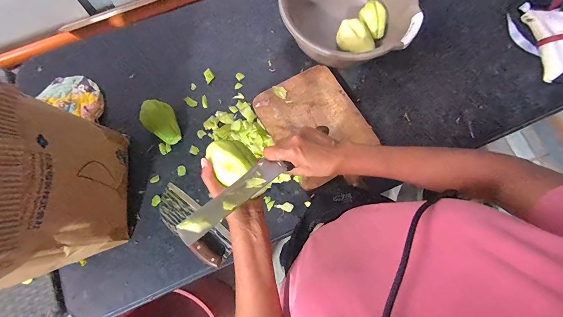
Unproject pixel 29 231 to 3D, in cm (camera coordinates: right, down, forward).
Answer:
(-38.2, 11.0, 42.0)

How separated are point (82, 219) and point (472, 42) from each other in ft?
3.66

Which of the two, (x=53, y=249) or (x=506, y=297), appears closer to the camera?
(x=506, y=297)

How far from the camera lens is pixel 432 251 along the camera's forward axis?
0.814ft

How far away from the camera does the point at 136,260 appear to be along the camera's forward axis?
0.66m

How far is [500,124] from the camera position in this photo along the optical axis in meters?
0.78

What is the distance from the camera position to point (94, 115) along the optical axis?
746mm

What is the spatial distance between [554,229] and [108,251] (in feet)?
2.62

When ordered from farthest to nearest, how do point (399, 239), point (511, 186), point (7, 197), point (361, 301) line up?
point (7, 197) > point (511, 186) > point (399, 239) > point (361, 301)

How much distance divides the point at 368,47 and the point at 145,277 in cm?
83.5

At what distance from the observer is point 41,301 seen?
0.65 m

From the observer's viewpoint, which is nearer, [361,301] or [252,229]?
[361,301]

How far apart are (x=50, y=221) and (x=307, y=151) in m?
0.44

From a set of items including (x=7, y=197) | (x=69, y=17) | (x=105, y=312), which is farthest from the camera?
(x=69, y=17)

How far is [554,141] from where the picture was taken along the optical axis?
1.38m

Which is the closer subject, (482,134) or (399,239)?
(399,239)

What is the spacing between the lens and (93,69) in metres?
0.79

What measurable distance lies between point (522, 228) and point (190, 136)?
684 millimetres

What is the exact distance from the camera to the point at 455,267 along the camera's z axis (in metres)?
0.23

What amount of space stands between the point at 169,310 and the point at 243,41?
1.02 meters

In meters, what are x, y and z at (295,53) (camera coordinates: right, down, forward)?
(0.040, -0.312, 0.824)

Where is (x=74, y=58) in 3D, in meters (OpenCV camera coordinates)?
(-0.607, -0.294, 0.812)

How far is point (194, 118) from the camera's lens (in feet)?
2.47
